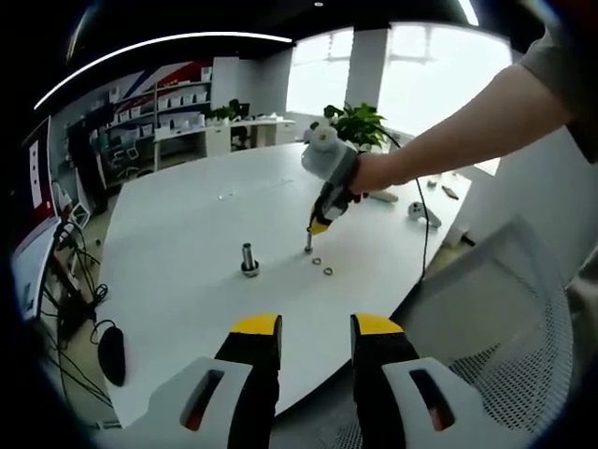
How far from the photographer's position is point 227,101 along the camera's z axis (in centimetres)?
436.0

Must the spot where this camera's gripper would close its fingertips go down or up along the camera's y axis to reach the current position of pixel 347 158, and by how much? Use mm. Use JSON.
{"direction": "up", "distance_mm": 151}

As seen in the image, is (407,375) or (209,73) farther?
(209,73)

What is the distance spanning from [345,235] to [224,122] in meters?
3.380

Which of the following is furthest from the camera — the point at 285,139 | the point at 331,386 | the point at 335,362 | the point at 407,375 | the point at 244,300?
the point at 285,139

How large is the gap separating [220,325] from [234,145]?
4.598 meters

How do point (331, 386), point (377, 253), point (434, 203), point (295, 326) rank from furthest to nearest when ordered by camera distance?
point (434, 203)
point (377, 253)
point (295, 326)
point (331, 386)

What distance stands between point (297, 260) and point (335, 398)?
0.909 feet

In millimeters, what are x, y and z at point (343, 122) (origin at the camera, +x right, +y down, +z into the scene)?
(165, -559, 932)

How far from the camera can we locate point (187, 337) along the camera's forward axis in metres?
0.234

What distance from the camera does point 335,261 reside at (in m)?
0.418

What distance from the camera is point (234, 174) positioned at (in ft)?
2.581

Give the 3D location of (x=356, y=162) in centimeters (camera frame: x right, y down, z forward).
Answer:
(6.8, -10.1, 28.8)

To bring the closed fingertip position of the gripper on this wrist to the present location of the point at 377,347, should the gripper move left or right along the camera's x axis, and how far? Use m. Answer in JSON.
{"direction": "right", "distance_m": 0.032}

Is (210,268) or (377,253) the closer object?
(210,268)

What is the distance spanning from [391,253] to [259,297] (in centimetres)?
31.8

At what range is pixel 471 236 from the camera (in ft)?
6.533

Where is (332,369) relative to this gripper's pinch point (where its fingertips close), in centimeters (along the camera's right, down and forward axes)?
(3.1, 15.1, 10.5)

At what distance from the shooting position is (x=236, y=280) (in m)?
0.348

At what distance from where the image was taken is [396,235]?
52.2cm

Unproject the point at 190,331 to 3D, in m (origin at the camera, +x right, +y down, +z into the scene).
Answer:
(-0.198, 0.167, 0.244)

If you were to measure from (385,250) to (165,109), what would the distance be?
5.803 metres

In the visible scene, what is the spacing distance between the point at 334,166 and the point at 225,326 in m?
0.299

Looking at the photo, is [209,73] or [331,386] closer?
[331,386]

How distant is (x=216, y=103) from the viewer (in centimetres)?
420.1

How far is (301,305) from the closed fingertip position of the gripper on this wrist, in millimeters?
212

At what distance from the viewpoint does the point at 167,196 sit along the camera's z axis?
0.592m
